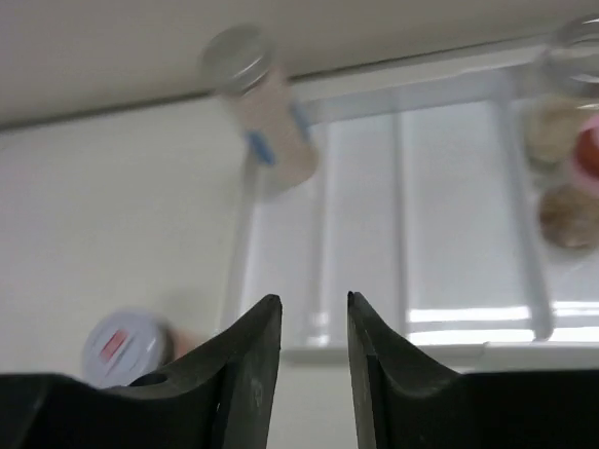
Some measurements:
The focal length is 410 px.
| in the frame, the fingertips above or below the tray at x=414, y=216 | below |
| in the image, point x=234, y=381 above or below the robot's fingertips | below |
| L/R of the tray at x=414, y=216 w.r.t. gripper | right |
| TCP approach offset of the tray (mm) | 184 |
